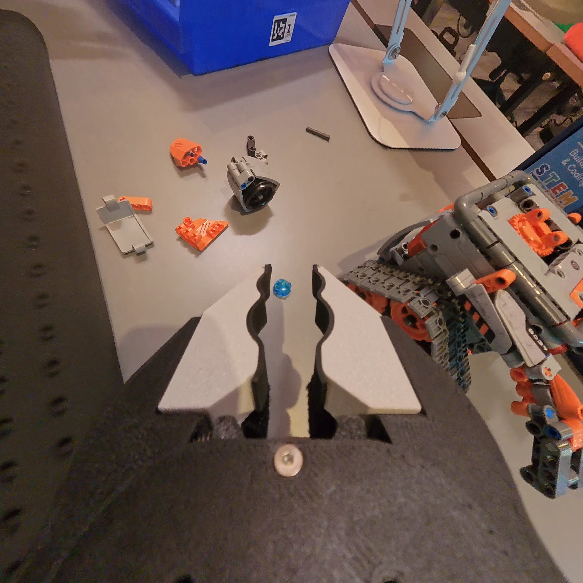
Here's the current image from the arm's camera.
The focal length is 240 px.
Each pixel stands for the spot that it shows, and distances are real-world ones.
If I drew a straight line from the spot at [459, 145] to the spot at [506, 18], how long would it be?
Approximately 60.8 in.
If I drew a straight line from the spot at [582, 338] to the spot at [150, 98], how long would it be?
Approximately 15.6 in.
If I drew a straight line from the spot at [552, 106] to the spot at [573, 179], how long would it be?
Approximately 72.0 in.
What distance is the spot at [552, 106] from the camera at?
52.0 in or so.
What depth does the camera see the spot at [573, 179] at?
The camera is 8.8 in from the spot at [573, 179].
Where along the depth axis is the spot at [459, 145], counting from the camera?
Somewhere near 15.0 in.
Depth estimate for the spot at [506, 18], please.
Approximately 46.1 in.
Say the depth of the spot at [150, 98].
Maybe 10.2 in.
